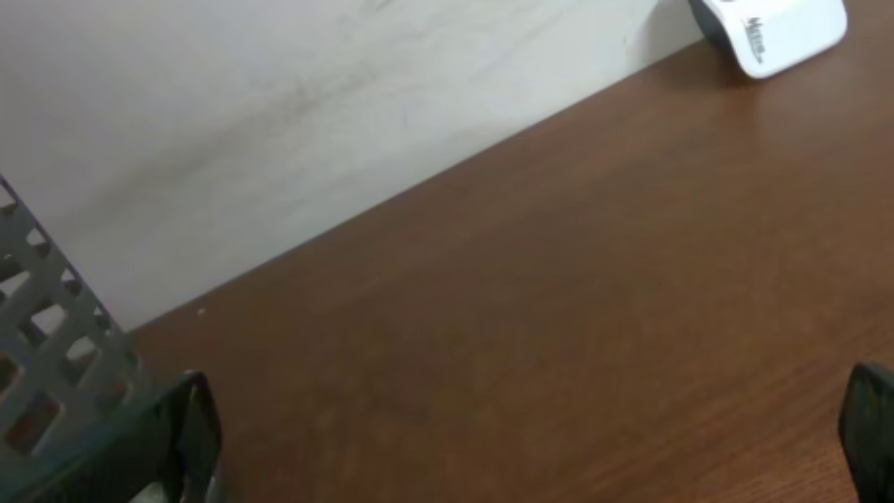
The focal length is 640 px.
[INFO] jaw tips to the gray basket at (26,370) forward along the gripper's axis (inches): 4.7
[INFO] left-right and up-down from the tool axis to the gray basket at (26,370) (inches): 7.9 to the left, 4.2 down
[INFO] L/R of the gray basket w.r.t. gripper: left
